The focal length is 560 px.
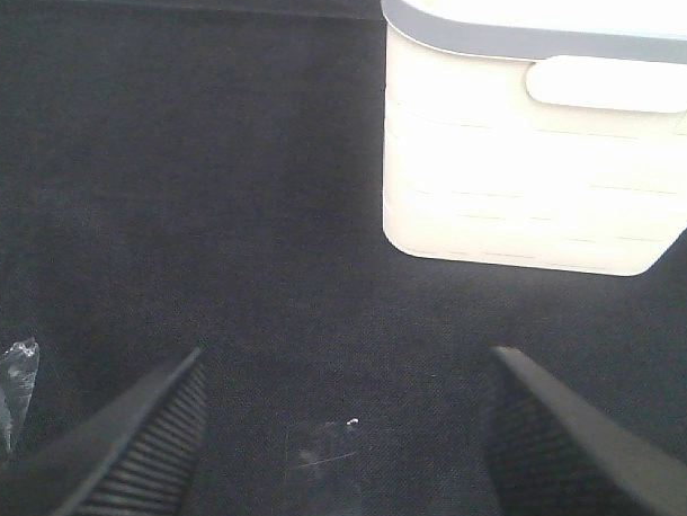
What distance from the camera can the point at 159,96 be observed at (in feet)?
1.831

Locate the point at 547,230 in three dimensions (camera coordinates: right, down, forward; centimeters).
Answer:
(14.3, -1.9, 39.6)

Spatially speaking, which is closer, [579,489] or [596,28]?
[579,489]

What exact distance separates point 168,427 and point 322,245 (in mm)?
351

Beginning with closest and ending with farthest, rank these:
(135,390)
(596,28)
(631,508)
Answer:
(631,508) < (135,390) < (596,28)

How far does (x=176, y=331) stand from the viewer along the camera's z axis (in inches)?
15.57

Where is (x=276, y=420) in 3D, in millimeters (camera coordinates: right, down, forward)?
(-42, 102, 358)

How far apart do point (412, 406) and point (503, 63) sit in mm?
214

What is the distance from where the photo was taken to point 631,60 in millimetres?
279

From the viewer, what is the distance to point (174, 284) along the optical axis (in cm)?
42.0

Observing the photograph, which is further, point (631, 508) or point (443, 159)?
point (443, 159)

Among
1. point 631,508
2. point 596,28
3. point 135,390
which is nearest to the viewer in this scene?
point 631,508

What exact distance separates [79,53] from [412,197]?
429mm

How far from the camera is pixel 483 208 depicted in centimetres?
38.5

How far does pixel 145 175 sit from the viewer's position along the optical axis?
49.0 cm

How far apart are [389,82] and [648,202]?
18.2cm

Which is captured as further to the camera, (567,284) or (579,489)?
(567,284)

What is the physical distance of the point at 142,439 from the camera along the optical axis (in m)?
0.088

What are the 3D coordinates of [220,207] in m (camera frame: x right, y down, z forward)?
(-0.103, -0.042, 0.468)

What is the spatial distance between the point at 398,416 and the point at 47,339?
0.792 feet

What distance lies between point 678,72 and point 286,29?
0.460m

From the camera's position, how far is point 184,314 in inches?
15.90

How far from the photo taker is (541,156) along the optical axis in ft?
1.106
